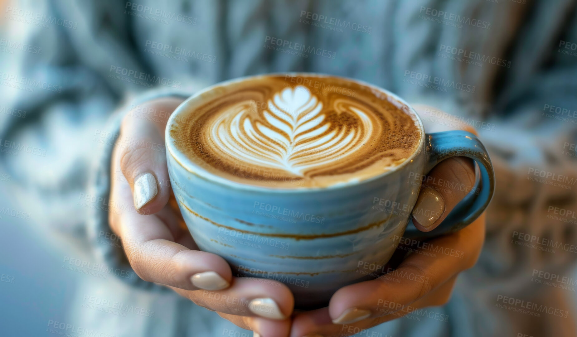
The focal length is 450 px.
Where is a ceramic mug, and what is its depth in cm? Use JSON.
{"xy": [318, 216], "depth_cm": 17.2}
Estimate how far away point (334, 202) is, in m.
0.170
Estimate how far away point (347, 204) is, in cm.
17.2
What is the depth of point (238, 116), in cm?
23.2
